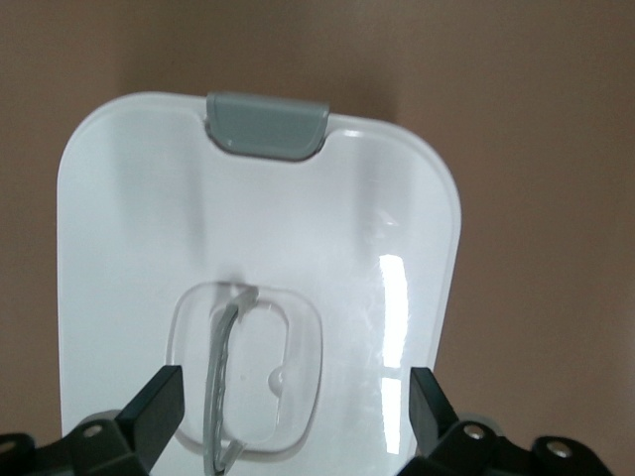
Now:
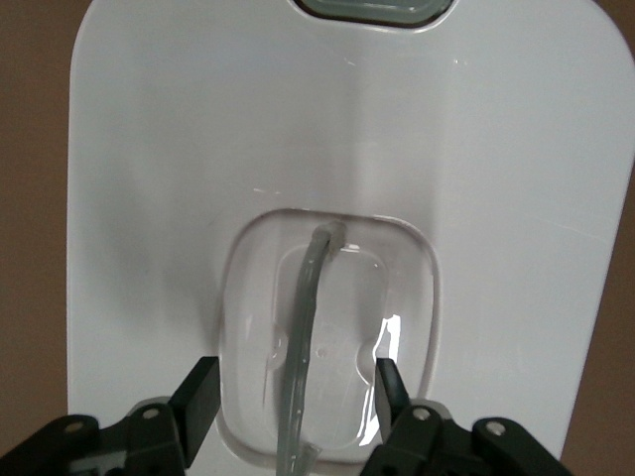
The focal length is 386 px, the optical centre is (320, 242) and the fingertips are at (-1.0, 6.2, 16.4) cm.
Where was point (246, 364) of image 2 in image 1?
[190, 384]
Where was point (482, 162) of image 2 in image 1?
[349, 253]
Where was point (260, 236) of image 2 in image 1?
[197, 298]
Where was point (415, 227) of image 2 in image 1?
[304, 294]
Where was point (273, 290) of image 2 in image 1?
[207, 334]
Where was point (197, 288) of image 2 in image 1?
[153, 333]
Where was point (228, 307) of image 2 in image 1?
[176, 346]
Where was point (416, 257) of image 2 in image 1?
[306, 313]
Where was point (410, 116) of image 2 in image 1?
[298, 222]
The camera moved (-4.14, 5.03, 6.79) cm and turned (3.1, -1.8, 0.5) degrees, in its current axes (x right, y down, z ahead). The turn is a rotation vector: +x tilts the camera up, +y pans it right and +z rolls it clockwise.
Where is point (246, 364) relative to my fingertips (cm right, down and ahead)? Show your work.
In image 1: (190, 384)
Lens distortion: small
Corrected for the turn = (190, 384) rotated by (-3.1, 1.8, -0.5) degrees = (202, 408)
Disparity in x = 202 - 246 = -44 px
Pixels from centre = 202 - 320 = -118 px
Depth = (focal length · move right - pixels from centre · move ahead) / disparity = (386 · (-4.14) - (-118) · 6.79) / (-44) = (-1598.04 - (-801.22)) / (-44) = -796.82 / (-44) = 18.1 cm
Right of the camera = (x - centre x) · depth / focal length = (246 - 320) · 18.1 / 386 = -3.5 cm
Down from the camera = (y - centre y) · depth / focal length = (364 - 242) · 18.1 / 386 = 5.7 cm
Offset = (right, down, depth) - fingertips = (-3.5, 5.7, 18.1) - (-1.0, 6.2, 16.4) = (-2.5, -0.5, 1.7) cm
Between the fingers? no
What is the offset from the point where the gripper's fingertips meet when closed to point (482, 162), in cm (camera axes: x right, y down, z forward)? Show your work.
In image 1: (349, 253)
Lens distortion: small
Corrected for the turn = (349, 253) rotated by (-3.1, 1.8, -0.5) degrees = (362, 274)
Disparity in x = 362 - 482 = -120 px
Pixels from centre = 362 - 320 = 42 px
Depth = (focal length · move right - pixels from centre · move ahead) / disparity = (386 · (-4.14) - 42 · 6.79) / (-120) = (-1598.04 - 285.18) / (-120) = -1883.22 / (-120) = 15.7 cm
Right of the camera = (x - centre x) · depth / focal length = (482 - 320) · 15.7 / 386 = 6.6 cm
Down from the camera = (y - centre y) · depth / focal length = (162 - 242) · 15.7 / 386 = -3.3 cm
Offset = (right, down, depth) - fingertips = (6.6, -3.3, 15.7) - (-1.0, 6.2, 16.4) = (7.6, -9.5, -0.7) cm
Between the fingers? no
